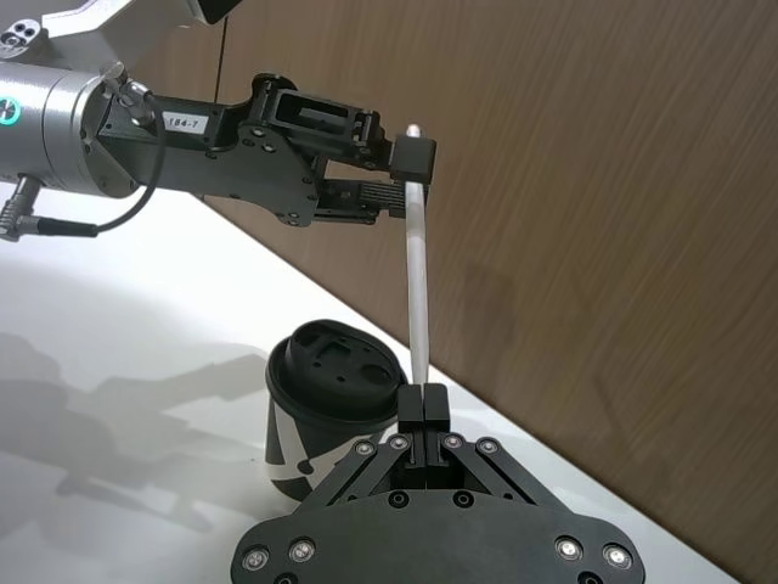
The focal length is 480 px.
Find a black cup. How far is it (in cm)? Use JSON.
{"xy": [333, 377], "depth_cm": 27.6}
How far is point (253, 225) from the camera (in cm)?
65.2
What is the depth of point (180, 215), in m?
0.636
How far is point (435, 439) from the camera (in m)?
0.155
